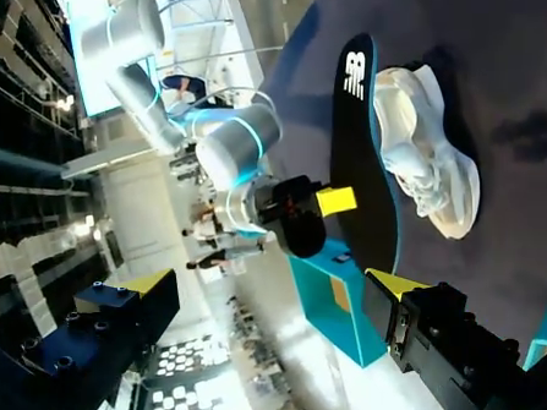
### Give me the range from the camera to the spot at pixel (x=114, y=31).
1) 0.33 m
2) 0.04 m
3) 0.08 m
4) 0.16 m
1)

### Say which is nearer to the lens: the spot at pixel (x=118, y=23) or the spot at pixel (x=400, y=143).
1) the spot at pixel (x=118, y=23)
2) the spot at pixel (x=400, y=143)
2)

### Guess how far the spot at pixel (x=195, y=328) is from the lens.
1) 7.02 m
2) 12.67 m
1)

